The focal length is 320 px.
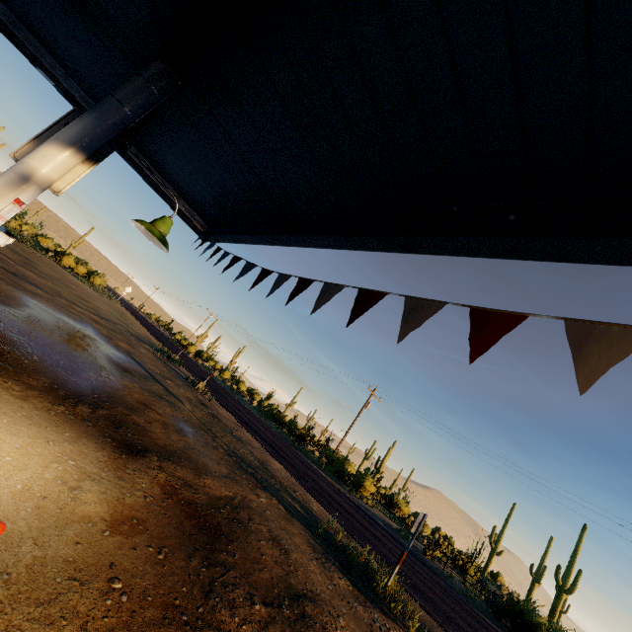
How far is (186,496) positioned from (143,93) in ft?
17.6

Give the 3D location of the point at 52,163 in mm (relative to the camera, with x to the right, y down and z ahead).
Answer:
(-2464, -1429, 2959)

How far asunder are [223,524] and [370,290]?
4482 mm

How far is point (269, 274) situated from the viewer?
13.8 ft

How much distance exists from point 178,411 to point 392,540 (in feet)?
38.5

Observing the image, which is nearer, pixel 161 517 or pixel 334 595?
pixel 161 517

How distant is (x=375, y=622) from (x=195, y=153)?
26.7 feet

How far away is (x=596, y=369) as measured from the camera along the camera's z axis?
1.45m

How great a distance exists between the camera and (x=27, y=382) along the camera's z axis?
4.92 metres

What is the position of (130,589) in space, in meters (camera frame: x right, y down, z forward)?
(-1.62, 2.38, 2.76)

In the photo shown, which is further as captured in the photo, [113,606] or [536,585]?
[536,585]

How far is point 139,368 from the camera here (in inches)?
456

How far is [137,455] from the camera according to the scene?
5.00m

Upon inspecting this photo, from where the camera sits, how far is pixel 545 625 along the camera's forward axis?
13.6 meters

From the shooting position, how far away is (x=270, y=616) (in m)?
3.61

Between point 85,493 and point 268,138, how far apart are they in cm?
441

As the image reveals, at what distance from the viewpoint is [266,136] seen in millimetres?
3613

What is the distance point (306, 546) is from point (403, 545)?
12.5 metres

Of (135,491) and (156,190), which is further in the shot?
(156,190)

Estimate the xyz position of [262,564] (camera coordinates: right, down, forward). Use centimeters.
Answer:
(-77, 357, 454)

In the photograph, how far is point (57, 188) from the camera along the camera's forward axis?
3.23 metres

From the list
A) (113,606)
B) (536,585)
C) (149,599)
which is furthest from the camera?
(536,585)

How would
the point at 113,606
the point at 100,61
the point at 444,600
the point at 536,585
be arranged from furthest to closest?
the point at 536,585 → the point at 444,600 → the point at 100,61 → the point at 113,606
